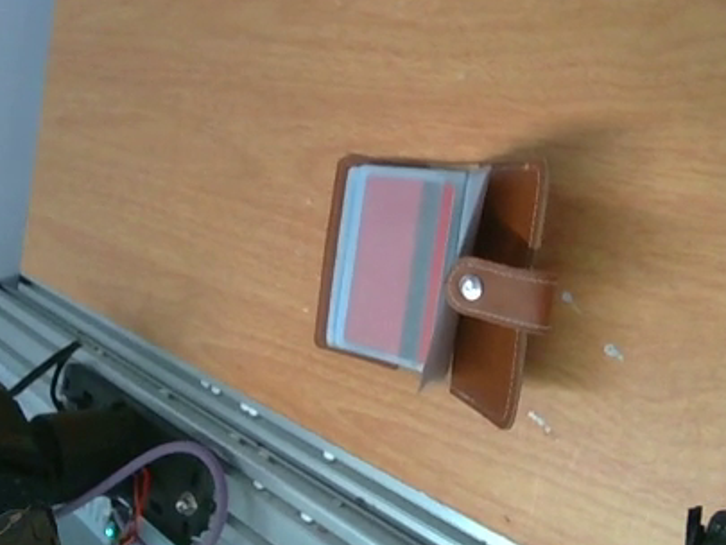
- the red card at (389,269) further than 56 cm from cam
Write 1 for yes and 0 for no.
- 0
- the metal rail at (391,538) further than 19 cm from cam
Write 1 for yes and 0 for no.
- 1
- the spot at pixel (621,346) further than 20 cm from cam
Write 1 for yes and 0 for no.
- 1
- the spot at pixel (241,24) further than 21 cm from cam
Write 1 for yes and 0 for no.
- 1
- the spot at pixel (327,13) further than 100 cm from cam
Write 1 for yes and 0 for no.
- 0
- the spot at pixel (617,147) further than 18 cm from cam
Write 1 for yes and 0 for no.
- 1
